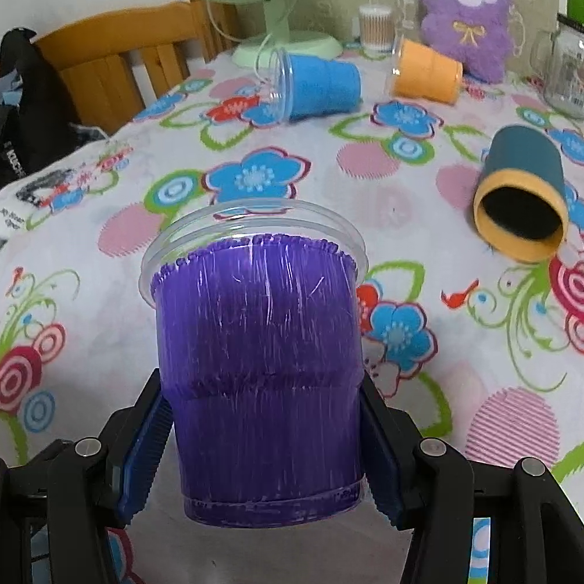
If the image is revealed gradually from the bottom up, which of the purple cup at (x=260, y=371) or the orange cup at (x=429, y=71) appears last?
the orange cup
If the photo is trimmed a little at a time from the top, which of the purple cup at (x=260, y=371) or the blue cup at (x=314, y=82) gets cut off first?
the blue cup
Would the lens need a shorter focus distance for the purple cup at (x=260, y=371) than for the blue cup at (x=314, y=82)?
yes
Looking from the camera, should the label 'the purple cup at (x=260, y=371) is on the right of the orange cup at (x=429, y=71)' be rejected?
yes
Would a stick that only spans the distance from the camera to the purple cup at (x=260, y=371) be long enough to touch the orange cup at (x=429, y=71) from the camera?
no
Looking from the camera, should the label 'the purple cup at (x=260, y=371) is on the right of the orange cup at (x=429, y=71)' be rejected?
yes
